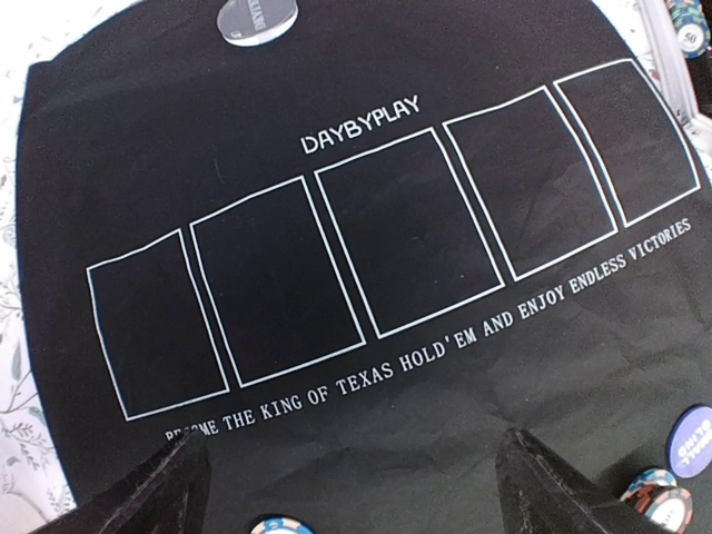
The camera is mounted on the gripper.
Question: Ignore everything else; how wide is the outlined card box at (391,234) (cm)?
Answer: 7.0 cm.

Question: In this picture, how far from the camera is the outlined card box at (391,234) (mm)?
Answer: 192 mm.

